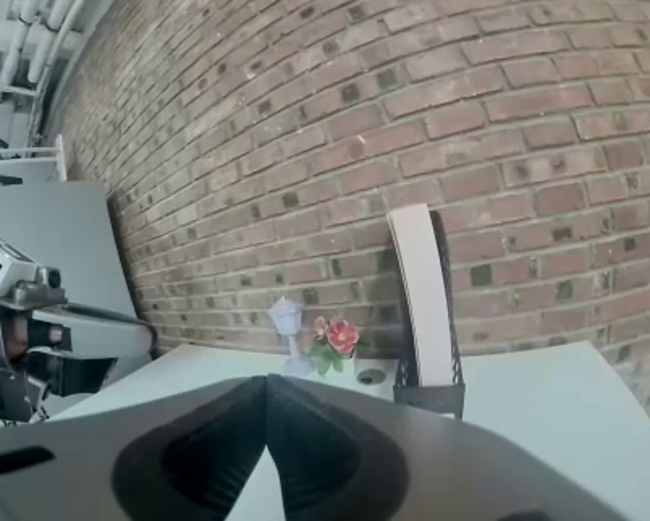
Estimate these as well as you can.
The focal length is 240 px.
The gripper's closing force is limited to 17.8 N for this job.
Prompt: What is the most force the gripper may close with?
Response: The gripper may close with at most 17.8 N.

Prompt: Which is the more faraway one, the point at (421, 295) or the spot at (122, 224)?
Response: spot at (122, 224)

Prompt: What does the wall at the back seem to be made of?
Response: Reddish-brown bricks and mortar

Prompt: Which is closest to the camera between the spot at (424, 277) and the spot at (162, 371)?
Response: spot at (424, 277)

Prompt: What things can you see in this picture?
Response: There is a white tabletop with a pale lamp-shaped object, a pinkish-red flower and a dark upright holder with something pale in it, plus a brick wall and some robot equipment.

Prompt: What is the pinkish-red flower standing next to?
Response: It is next to a pale lamp-shaped object.

